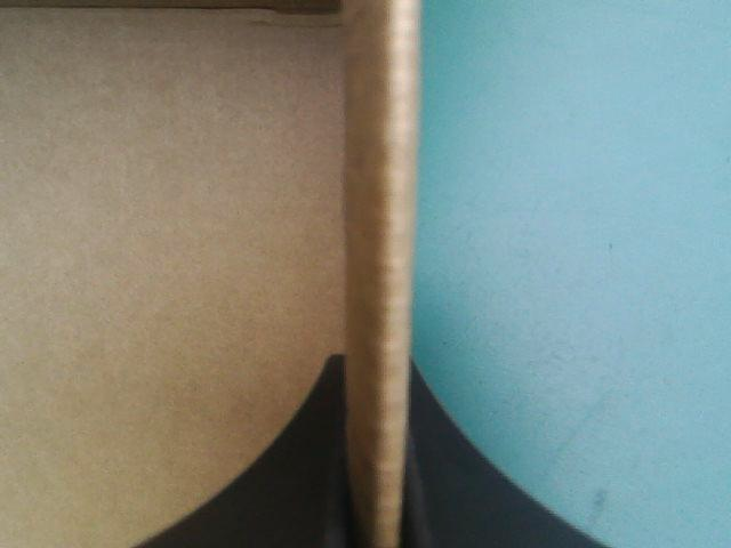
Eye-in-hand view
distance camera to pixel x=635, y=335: 33.1 cm
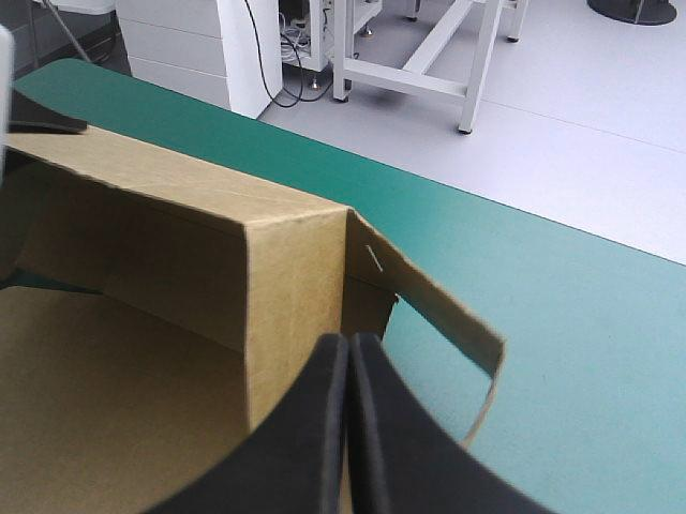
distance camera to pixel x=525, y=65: 205.5 cm
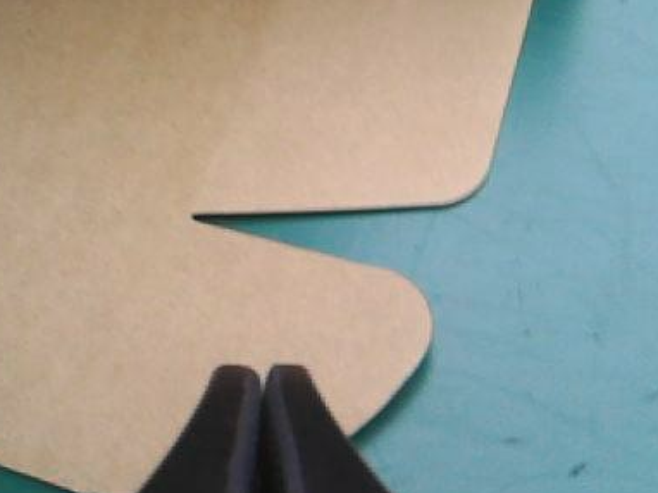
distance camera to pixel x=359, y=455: 9.5 cm
